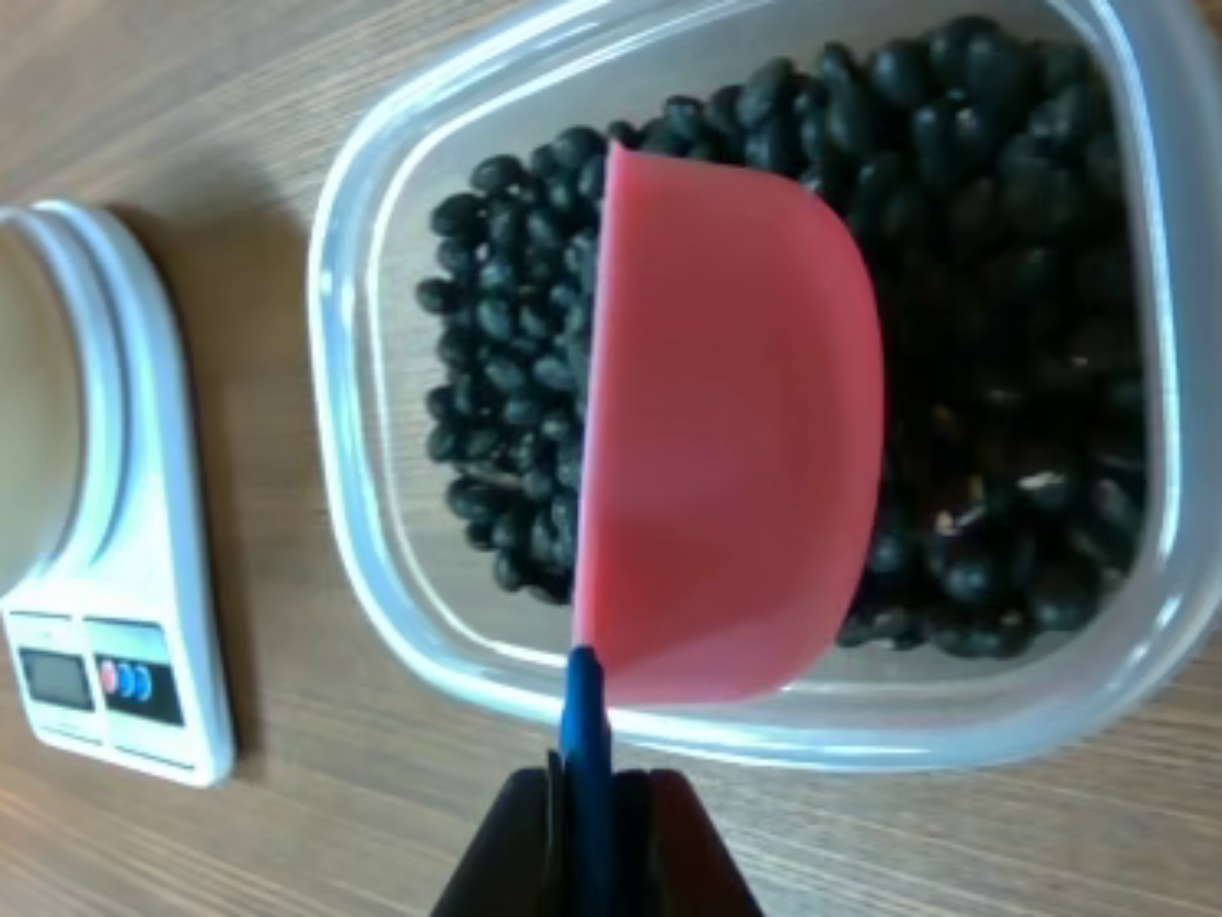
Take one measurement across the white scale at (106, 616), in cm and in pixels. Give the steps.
Actual span ~ 21.7 cm
Edge pixels: (56, 200), (128, 767)
Apparent span = sqrt((128 - 56)**2 + (767 - 200)**2) = 572 px
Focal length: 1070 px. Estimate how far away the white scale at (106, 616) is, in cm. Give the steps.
Distance from the camera = focal length * actual span / apparent span = 1070 * 21.7 / 572 = 40.6 cm
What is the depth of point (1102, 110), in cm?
13.9
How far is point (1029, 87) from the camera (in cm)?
14.7
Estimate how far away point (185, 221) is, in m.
0.384
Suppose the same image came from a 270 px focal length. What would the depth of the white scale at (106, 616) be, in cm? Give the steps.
Distance from the camera = focal length * actual span / apparent span = 270 * 21.7 / 572 = 10.2 cm
